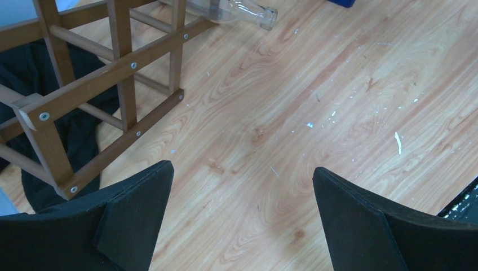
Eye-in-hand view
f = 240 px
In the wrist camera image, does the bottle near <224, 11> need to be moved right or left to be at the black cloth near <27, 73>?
left
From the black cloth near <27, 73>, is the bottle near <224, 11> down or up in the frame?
up
